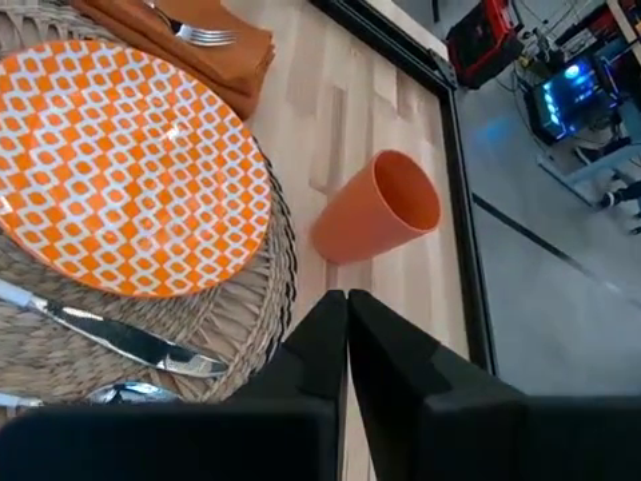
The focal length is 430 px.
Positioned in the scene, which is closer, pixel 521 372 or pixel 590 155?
pixel 521 372

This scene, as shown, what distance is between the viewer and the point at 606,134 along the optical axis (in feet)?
11.555

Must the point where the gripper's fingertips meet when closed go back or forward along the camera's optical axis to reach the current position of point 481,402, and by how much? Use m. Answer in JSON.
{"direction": "back", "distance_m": 0.055}

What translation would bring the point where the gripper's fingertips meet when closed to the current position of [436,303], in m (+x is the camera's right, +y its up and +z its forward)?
(0.124, -0.053, 0.383)

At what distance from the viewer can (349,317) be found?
0.293 feet

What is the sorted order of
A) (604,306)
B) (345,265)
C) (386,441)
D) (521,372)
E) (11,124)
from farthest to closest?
1. (604,306)
2. (521,372)
3. (345,265)
4. (11,124)
5. (386,441)

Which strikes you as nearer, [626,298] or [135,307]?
[135,307]

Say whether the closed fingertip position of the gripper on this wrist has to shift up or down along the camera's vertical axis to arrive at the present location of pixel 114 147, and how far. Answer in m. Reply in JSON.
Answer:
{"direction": "up", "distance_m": 0.088}

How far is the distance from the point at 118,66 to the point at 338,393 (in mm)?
367

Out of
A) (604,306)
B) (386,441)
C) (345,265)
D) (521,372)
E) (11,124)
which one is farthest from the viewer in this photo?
(604,306)

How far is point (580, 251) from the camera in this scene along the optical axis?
9.980ft

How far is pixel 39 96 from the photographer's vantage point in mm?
292

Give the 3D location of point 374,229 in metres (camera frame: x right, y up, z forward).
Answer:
(0.045, 0.009, 0.361)

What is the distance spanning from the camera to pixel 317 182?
0.463 m

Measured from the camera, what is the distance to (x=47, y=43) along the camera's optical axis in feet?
0.991

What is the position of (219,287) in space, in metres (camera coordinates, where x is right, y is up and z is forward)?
(-0.078, -0.037, 0.330)

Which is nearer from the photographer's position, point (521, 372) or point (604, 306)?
point (521, 372)

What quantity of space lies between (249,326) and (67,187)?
0.161 metres

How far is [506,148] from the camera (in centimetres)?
308.2

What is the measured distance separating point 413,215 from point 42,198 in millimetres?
292

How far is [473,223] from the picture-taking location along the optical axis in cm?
58.4

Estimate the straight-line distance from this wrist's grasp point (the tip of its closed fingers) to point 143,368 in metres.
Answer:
0.212

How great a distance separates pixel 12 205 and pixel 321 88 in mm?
390

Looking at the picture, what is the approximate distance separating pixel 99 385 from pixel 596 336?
300.6 cm

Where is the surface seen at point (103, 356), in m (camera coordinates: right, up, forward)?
(-0.134, -0.071, 0.259)

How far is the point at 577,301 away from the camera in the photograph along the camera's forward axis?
8.812ft

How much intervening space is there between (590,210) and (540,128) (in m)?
0.778
